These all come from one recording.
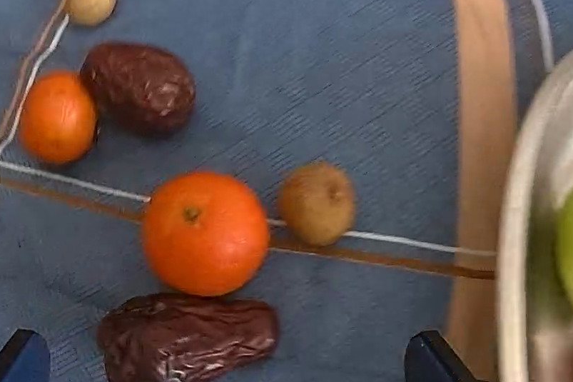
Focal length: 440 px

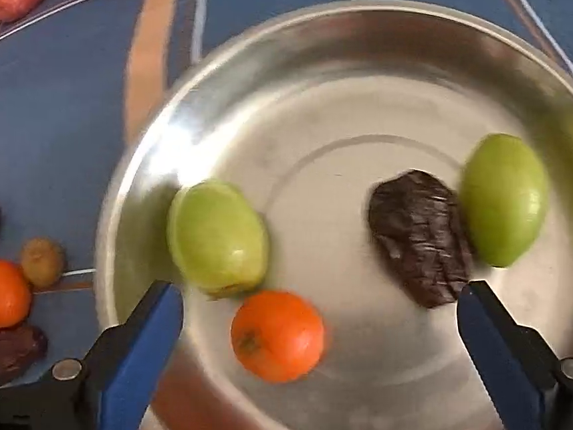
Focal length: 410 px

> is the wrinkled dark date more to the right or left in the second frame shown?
right
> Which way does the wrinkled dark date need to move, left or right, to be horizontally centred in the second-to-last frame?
right
